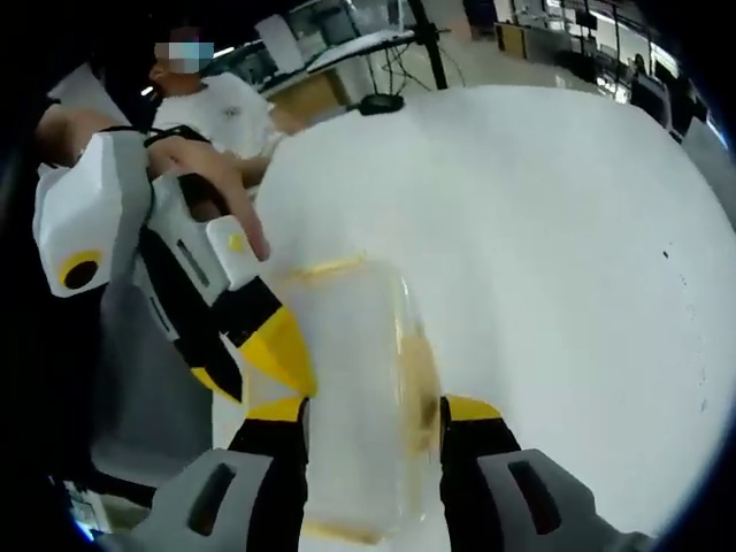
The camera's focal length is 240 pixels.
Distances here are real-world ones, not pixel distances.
Question: Next, the distance between pixel x=445, y=401 and pixel x=237, y=205. Reply in plain English.
Answer: Estimated: 14.9 centimeters.

Question: Next, the distance between pixel x=337, y=165 and pixel x=281, y=133. Reply in plain English.
Answer: Estimated: 51.2 centimeters.

Question: Next, the distance between pixel x=395, y=182 and pixel x=365, y=234. Reply in plain English.
Answer: Estimated: 8.5 centimeters.

Question: Give me the depth of pixel x=281, y=133. Reply in plain English.
Answer: About 66.6 centimeters from the camera.

Question: distance camera pixel x=395, y=182
Reply in plain English.
Answer: I'd say 28.7 centimeters.

Question: What distance separates pixel x=237, y=205 from the camera? Reply in plain English.
Answer: It's roughly 11.8 centimeters from the lens.

Question: the depth at pixel x=314, y=453? Reply in plain English.
Answer: Roughly 17.2 centimeters from the viewpoint.

Question: What's the camera's distance to pixel x=445, y=401? Reply in plain English.
Answer: That's 9.9 centimeters.

